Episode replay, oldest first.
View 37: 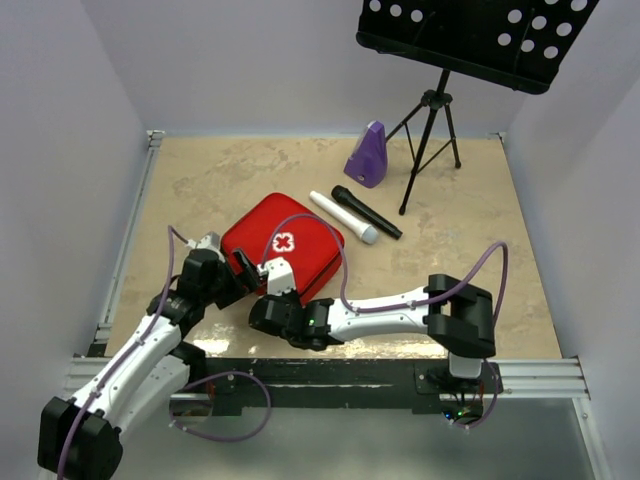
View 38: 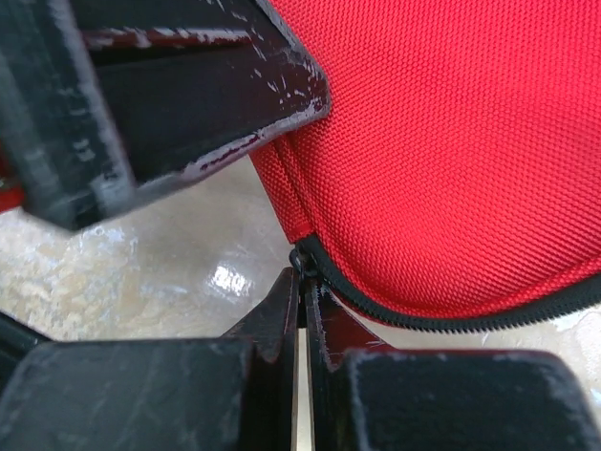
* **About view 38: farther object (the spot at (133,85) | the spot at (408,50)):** The spot at (408,50)
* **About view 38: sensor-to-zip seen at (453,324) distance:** 0.120 m
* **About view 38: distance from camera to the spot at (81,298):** 0.221 m
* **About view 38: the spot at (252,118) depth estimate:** 0.092 m
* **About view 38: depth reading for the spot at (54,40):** 0.050 m
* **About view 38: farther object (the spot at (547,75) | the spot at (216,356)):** The spot at (547,75)
